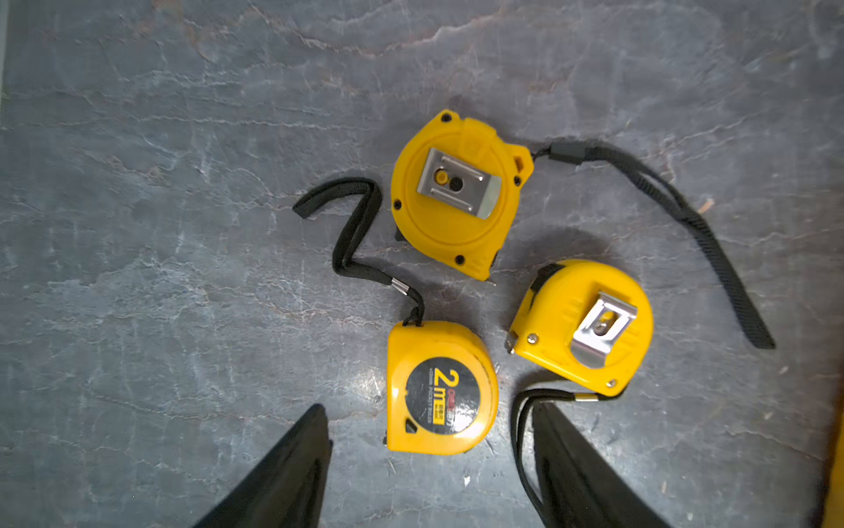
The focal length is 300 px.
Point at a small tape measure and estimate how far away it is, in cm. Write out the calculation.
Pixel: (441, 375)
Opposite edges: (387, 387), (497, 388)
Span in the image = sqrt((497 - 387)**2 + (388 - 387)**2) = 110 px
Real span ~ 5.2 cm
Depth = focal length * real span / span in the image = 300 * 5.2 / 110 = 14.2 cm
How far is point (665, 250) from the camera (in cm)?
15.4
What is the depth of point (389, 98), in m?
0.154
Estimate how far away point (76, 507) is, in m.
0.183
